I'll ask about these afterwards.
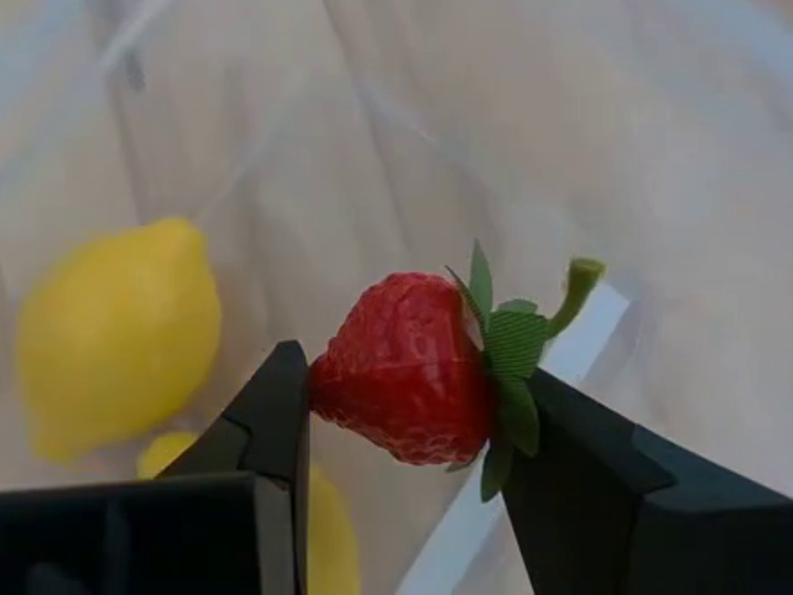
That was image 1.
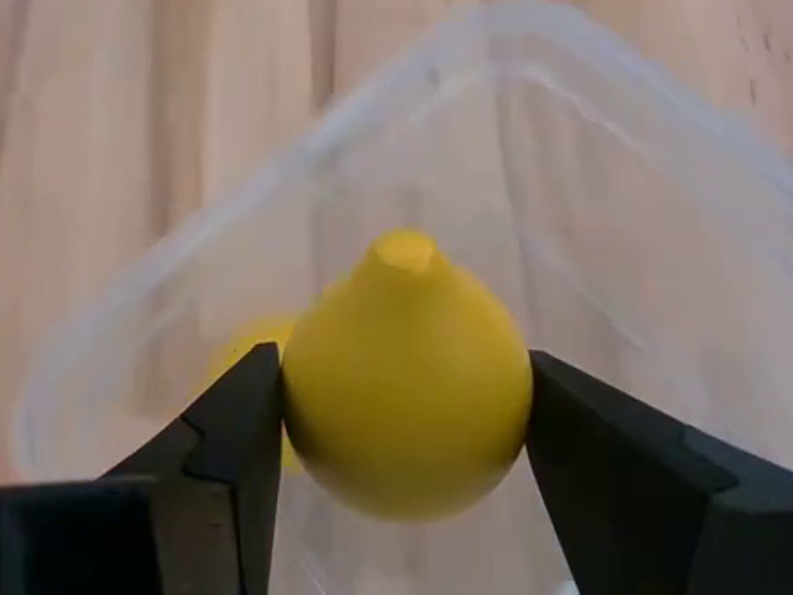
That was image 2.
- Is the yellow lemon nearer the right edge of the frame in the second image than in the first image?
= yes
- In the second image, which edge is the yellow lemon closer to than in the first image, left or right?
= right
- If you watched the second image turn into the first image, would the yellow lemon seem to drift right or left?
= left
